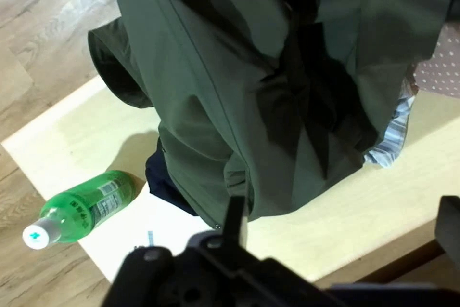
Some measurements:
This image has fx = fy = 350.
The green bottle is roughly 6.3 centimeters across.
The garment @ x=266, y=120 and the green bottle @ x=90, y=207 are 30.8 centimeters apart.
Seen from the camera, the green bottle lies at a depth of 46.8 centimeters.
